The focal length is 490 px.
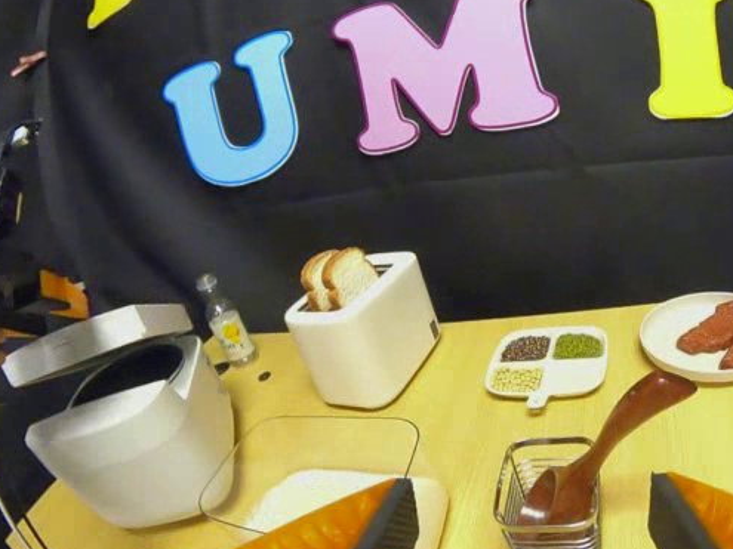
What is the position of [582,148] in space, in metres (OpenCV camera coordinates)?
(0.337, -0.236, 0.684)

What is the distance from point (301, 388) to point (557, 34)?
2.490ft

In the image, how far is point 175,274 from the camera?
103.7 cm

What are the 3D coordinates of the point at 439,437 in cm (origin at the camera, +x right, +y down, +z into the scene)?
(7.5, 21.5, 52.2)

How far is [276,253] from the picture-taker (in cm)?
96.2

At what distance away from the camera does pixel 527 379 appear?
21.70 inches

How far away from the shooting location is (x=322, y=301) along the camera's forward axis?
2.027 ft

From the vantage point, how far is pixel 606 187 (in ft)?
2.270

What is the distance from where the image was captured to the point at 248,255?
98.6 centimetres

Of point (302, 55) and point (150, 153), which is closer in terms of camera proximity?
point (302, 55)

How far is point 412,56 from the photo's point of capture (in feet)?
2.382

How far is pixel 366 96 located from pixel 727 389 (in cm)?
74.7

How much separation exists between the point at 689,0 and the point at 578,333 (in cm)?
65.3

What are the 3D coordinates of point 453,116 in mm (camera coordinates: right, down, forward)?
(131, -298, 742)

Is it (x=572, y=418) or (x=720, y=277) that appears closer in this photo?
(x=572, y=418)

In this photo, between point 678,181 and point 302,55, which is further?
point 302,55

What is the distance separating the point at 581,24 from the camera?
605mm

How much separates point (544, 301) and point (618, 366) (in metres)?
0.300

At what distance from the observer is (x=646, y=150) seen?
643mm

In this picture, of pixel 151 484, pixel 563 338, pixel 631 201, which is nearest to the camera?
pixel 151 484

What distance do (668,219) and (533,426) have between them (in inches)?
18.89

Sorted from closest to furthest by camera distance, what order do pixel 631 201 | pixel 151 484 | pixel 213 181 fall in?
1. pixel 151 484
2. pixel 631 201
3. pixel 213 181

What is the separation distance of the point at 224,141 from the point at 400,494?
893 millimetres
